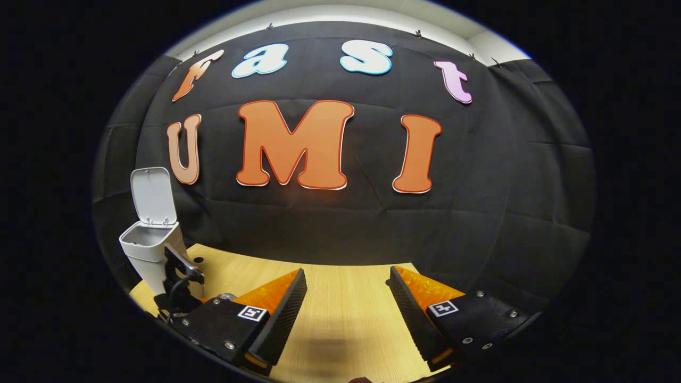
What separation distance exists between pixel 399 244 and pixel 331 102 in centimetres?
64.3

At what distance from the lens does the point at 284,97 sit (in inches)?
17.05

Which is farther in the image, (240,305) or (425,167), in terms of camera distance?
(425,167)

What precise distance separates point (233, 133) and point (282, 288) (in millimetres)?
571

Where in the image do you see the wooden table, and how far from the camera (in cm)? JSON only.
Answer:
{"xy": [340, 287], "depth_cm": 53.8}

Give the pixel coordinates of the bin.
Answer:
(151, 250)

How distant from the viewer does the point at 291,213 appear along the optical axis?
22.10 inches

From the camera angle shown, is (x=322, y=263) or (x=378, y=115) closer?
(x=378, y=115)

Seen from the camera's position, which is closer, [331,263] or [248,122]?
[248,122]

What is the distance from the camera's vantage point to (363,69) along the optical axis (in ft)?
1.35

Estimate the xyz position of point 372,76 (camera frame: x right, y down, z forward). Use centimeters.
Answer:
(10.6, -45.3, 42.3)

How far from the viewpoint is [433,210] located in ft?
1.94

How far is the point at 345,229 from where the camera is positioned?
597mm

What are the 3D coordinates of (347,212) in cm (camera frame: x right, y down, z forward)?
(2.4, 6.2, 57.1)

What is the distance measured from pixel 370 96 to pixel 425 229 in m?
0.60

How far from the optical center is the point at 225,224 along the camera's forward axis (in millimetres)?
563

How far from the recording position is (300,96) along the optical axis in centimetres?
43.6

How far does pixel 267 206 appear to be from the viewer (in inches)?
21.56

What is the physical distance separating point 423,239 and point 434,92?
67.0 centimetres
